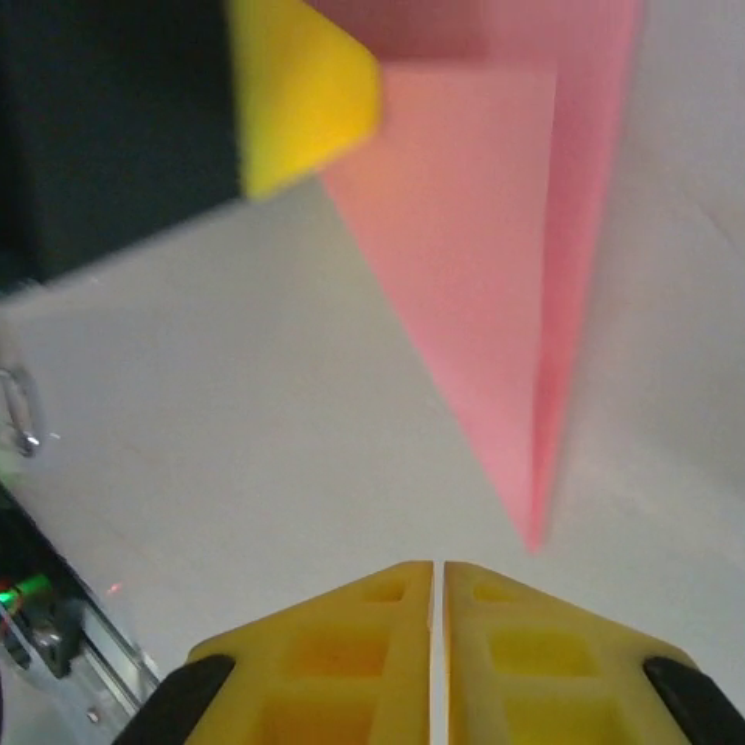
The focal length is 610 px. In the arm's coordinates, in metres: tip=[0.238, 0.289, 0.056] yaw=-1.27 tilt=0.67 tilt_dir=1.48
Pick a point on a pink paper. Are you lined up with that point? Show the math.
Pink paper: pixel (579, 39)
Where the gripper would land if lowered vertically: (565, 491)
Offset right in the image ≈ -0.002 m
Offset up in the image ≈ 0.089 m
Image right, in the arm's axes = (cos(yaw), sin(yaw)) = (cos(-1.27), sin(-1.27)) = (0.296, -0.955)
Image up, in the arm's axes = (-sin(yaw), cos(yaw)) = (0.955, 0.296)
Move = offset right × image right + offset up × image up = -0.002 × (0.296, -0.955) + 0.089 × (0.955, 0.296) = (0.084, 0.028) m
New position = tip + move = (0.238, 0.289) + (0.084, 0.028) = (0.322, 0.317) m
Length of the move = √(0.084² + 0.028²) = 0.089 m
Lined up (within 0.02 m)? 0.089 ≥ 0.02, so no
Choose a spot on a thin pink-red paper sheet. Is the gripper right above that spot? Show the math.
Thin pink-red paper sheet: pixel (480, 252)
Where the gripper would land if lowered vertically: (565, 491)
Offset right in the image ≈ -0.022 m
Offset up in the image ≈ 0.050 m
Image right, in the arm's axes = (cos(yaw), sin(yaw)) = (cos(-1.27), sin(-1.27)) = (0.296, -0.955)
Image up, in the arm's axes = (-sin(yaw), cos(yaw)) = (0.955, 0.296)
Move = offset right × image right + offset up × image up = -0.022 × (0.296, -0.955) + 0.050 × (0.955, 0.296) = (0.041, 0.036) m
New position = tip + move = (0.238, 0.289) + (0.041, 0.036) = (0.279, 0.325) m
Length of the move = √(0.041² + 0.036²) = 0.055 m
Lined up (within 0.02 m)? 0.055 ≥ 0.02, so no
